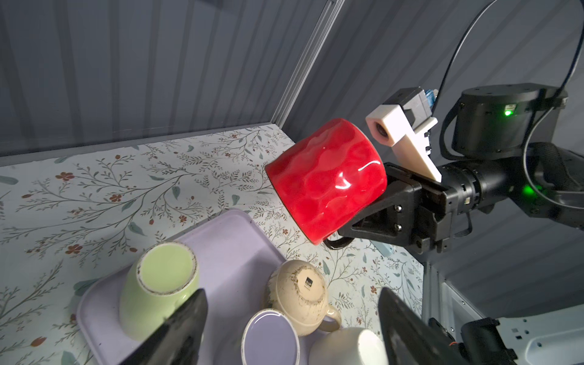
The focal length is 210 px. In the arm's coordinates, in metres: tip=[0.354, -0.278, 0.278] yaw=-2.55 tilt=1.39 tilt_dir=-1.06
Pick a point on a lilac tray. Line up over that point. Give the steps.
Lilac tray: at (238, 256)
Where the gripper would land: below the image
Gap right in the image: about 0.016 m
Gap up in the image: about 0.177 m
Image right, in the arm's axes = (cos(yaw), sin(yaw)) = (cos(-2.55), sin(-2.55)) = (-0.830, -0.558)
Image up, in the arm's axes = (-sin(yaw), cos(yaw)) = (0.558, -0.830)
Move = gap right * image right + gap up * image up = 0.016 * (-0.830, -0.558) + 0.177 * (0.558, -0.830) = (0.085, -0.156) m
Target = tip + move = (0.354, -0.278) + (0.085, -0.156) = (0.439, -0.434) m
Length of the move = sqrt(0.085^2 + (-0.156)^2) = 0.178 m
Lined up before moving (within 0.02 m)? 0.178 >= 0.02, so no
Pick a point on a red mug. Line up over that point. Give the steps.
Red mug: at (327, 176)
Where the gripper would land: below the image
Gap right in the image: about 0.025 m
Gap up in the image: about 0.088 m
Image right, in the arm's axes = (cos(yaw), sin(yaw)) = (cos(-2.55), sin(-2.55)) = (-0.830, -0.558)
Image up, in the arm's axes = (-sin(yaw), cos(yaw)) = (0.558, -0.830)
Move = gap right * image right + gap up * image up = 0.025 * (-0.830, -0.558) + 0.088 * (0.558, -0.830) = (0.028, -0.087) m
Target = tip + move = (0.354, -0.278) + (0.028, -0.087) = (0.382, -0.365) m
Length of the move = sqrt(0.028^2 + (-0.087)^2) = 0.091 m
Lined up before moving (within 0.02 m)? 0.091 >= 0.02, so no
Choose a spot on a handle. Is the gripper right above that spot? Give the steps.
Handle: at (327, 326)
Where the gripper would land: below the image
Gap right in the image: about 0.179 m
Gap up in the image: about 0.088 m
Image right, in the arm's axes = (cos(yaw), sin(yaw)) = (cos(-2.55), sin(-2.55)) = (-0.830, -0.558)
Image up, in the arm's axes = (-sin(yaw), cos(yaw)) = (0.558, -0.830)
Move = gap right * image right + gap up * image up = 0.179 * (-0.830, -0.558) + 0.088 * (0.558, -0.830) = (-0.099, -0.173) m
Target = tip + move = (0.354, -0.278) + (-0.099, -0.173) = (0.255, -0.451) m
Length of the move = sqrt((-0.099)^2 + (-0.173)^2) = 0.199 m
Lined up (within 0.02 m)? 0.199 >= 0.02, so no
